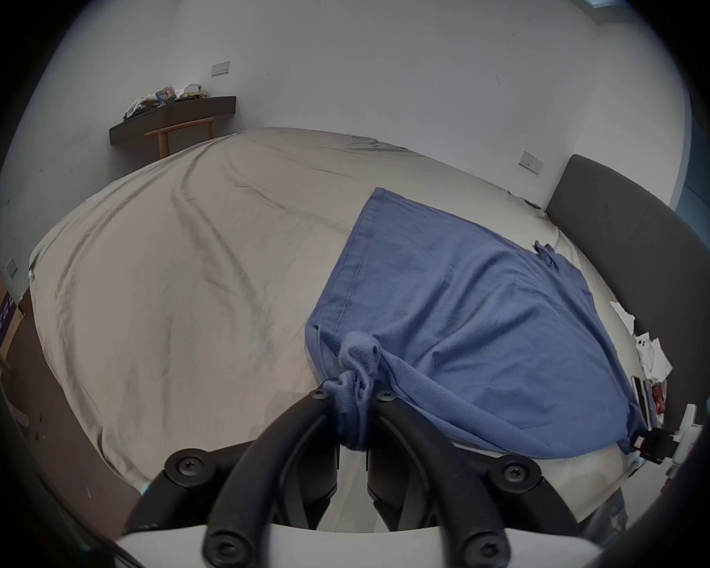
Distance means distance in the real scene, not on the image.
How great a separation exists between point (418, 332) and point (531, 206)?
1.404 metres

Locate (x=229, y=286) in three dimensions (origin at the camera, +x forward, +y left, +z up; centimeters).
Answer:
(19.7, 12.7, -0.3)

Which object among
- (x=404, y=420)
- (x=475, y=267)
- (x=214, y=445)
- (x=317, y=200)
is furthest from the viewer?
(x=317, y=200)

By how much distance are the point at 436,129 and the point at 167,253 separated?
136.4cm

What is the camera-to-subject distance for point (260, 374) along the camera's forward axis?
146 mm

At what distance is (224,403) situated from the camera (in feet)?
0.405

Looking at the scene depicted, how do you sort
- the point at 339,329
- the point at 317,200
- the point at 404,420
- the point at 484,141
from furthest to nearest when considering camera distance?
the point at 484,141
the point at 317,200
the point at 339,329
the point at 404,420

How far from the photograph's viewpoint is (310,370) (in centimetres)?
15.7

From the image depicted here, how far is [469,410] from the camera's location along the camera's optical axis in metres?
0.132

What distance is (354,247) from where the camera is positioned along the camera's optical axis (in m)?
0.279

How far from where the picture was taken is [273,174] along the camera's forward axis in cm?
43.9

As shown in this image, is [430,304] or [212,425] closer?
[212,425]

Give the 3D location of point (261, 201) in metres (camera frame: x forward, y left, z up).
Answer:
(0.331, 0.159, 0.140)

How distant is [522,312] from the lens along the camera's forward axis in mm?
246

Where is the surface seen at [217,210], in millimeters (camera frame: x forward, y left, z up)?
(293, 222, 119)

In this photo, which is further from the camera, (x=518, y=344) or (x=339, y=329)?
(x=518, y=344)

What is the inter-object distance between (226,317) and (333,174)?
1.436 feet

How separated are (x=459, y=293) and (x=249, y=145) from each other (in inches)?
33.79

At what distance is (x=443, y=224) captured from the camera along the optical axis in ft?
1.309

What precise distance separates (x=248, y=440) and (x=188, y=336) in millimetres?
103

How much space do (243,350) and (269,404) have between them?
0.050 meters

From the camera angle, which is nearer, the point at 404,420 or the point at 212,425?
the point at 404,420

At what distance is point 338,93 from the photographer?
3.149ft
